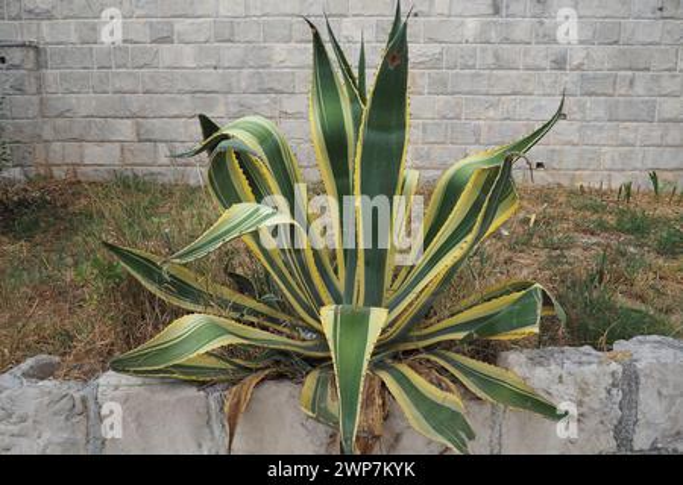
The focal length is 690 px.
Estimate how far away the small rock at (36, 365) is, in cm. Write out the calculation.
Edges: (9, 369), (57, 369)
Physical span ≈ 15.0 cm
Apparent span = 57 - 9 = 48 px
Distance = focal length · physical span / apparent span = 690 · 15.0 / 48 = 215.6 cm
